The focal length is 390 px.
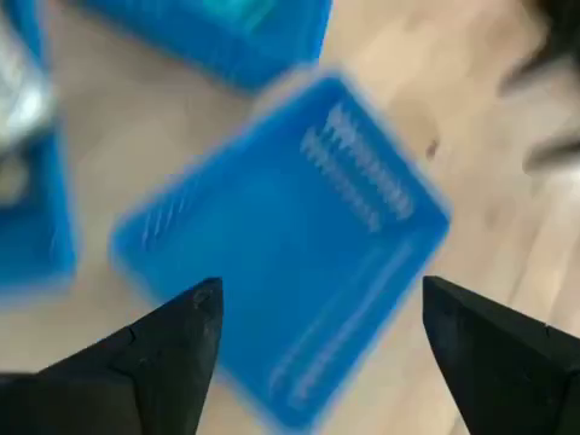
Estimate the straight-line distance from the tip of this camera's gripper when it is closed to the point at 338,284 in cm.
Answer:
14.3

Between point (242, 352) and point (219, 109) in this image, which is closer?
point (242, 352)

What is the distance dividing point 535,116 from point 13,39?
465 mm

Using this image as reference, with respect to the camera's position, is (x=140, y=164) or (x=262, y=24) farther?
(x=262, y=24)

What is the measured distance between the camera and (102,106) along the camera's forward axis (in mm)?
210

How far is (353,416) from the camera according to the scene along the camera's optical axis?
0.236 m

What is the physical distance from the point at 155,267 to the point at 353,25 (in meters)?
0.248

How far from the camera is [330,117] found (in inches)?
9.15

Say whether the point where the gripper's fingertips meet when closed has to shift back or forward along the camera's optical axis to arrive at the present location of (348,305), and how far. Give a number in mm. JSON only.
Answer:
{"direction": "forward", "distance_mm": 110}

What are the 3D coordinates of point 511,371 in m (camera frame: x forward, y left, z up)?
(0.070, -0.040, -0.028)

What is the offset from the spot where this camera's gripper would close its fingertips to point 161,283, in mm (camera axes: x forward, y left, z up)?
(90, 74, -13)

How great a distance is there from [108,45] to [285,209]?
0.139 meters

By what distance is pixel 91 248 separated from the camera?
0.190 meters

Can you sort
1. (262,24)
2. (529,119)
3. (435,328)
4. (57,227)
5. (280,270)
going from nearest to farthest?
(435,328), (57,227), (280,270), (262,24), (529,119)

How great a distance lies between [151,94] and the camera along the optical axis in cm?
22.4

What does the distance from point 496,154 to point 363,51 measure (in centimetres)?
16.4

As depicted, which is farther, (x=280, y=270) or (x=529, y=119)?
(x=529, y=119)

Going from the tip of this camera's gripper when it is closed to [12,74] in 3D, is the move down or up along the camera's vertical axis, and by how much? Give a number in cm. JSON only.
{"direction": "up", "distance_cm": 6.8}

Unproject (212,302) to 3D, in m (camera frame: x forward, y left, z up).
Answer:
(0.093, 0.019, -0.020)

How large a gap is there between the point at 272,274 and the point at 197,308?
14.8 cm

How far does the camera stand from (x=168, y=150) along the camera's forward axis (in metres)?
0.221

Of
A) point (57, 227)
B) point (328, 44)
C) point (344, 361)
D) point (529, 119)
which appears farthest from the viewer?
point (529, 119)

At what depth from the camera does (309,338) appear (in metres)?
0.215

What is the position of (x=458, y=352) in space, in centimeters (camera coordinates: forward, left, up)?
(8.7, -3.8, -3.0)

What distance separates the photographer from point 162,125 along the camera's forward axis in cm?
22.3

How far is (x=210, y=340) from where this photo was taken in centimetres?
9.3

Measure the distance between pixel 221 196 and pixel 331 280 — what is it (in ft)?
0.284
